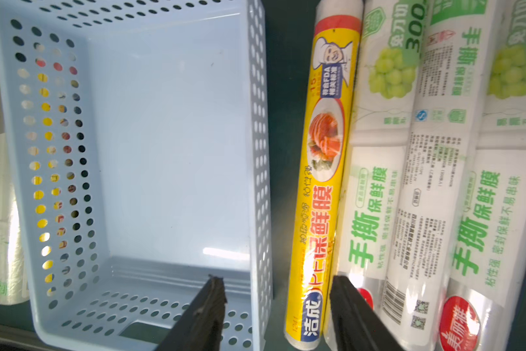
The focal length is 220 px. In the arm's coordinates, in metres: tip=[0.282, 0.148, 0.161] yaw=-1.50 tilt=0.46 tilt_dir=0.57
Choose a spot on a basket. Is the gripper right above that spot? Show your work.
Basket: at (132, 74)
Spot straight below the gripper: (298, 219)
Offset right in the picture ≈ -0.209 m
Offset up in the picture ≈ 0.146 m
Picture right, in the arm's axes = (cos(yaw), sin(yaw)) = (cos(-1.50), sin(-1.50)) = (0.071, -0.997)
Picture up, in the arm's axes = (-sin(yaw), cos(yaw)) = (0.997, 0.071)
Move = offset right × picture right + offset up × picture up = -0.209 × (0.071, -0.997) + 0.146 × (0.997, 0.071) = (0.131, 0.219) m
New position = tip + move = (0.282, 0.148) + (0.131, 0.219) = (0.413, 0.367) m
Length of the move = √(0.131² + 0.219²) = 0.255 m
Lined up (within 0.02 m)? 0.255 ≥ 0.02, so no
